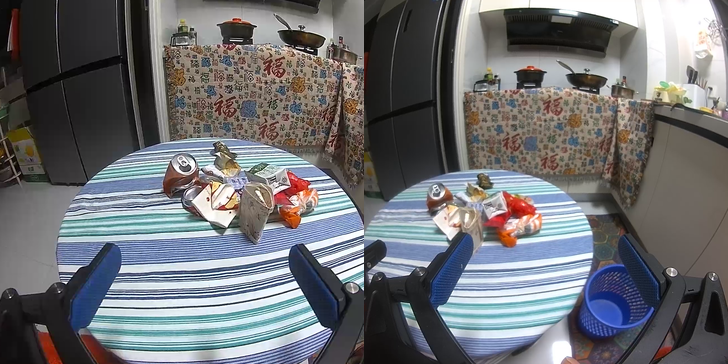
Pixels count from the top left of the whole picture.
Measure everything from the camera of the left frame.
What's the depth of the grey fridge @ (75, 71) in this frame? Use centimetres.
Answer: 81.2 cm
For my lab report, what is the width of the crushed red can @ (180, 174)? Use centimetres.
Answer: 8.2 cm
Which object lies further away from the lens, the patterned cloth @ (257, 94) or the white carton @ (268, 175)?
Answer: the patterned cloth
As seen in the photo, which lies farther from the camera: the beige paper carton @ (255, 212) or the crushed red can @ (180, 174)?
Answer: the crushed red can
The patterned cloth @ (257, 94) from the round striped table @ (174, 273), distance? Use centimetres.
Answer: 91.6 cm
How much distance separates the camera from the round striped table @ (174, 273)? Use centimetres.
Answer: 26.7 cm
